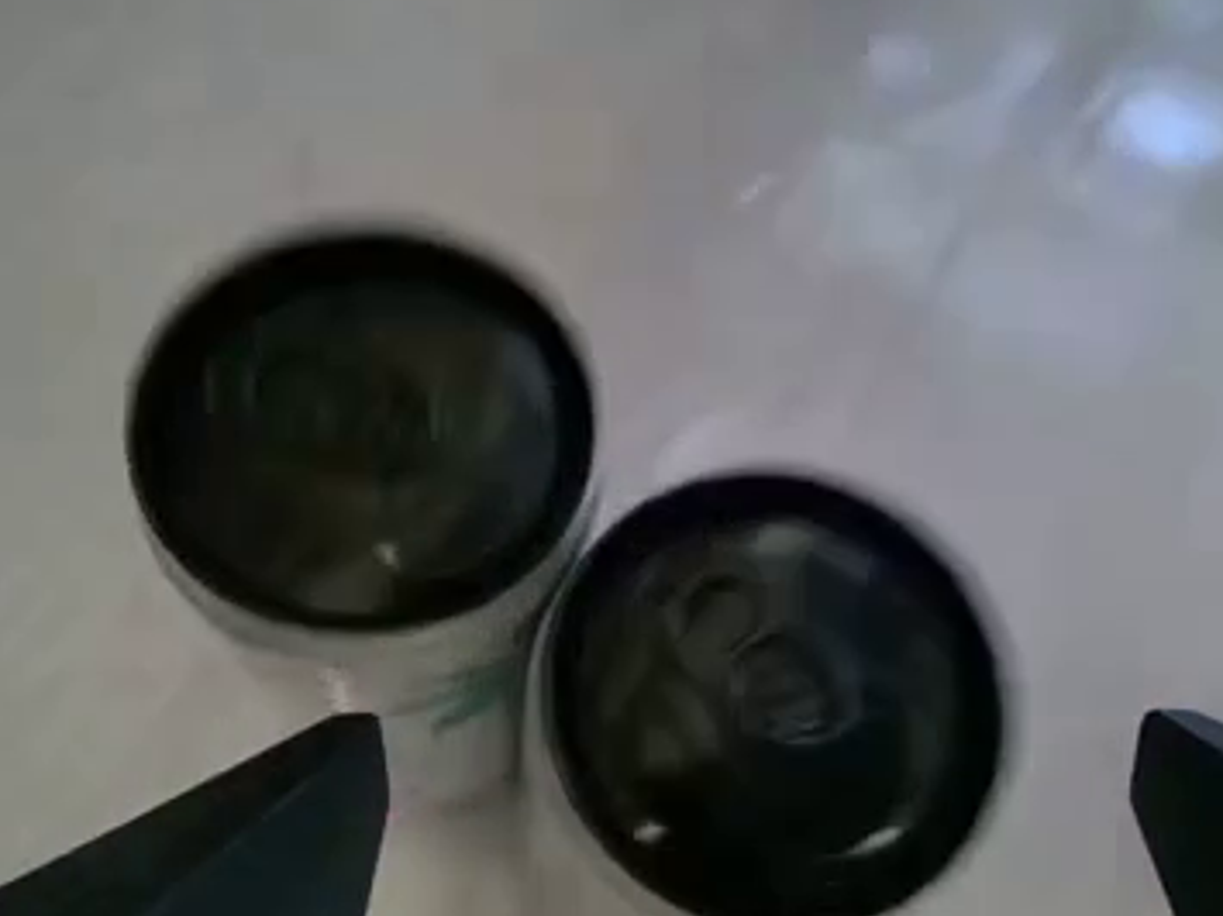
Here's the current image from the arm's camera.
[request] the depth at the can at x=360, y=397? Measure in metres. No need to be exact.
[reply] 0.13 metres.
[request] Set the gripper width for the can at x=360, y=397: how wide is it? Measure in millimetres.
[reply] 57 millimetres.
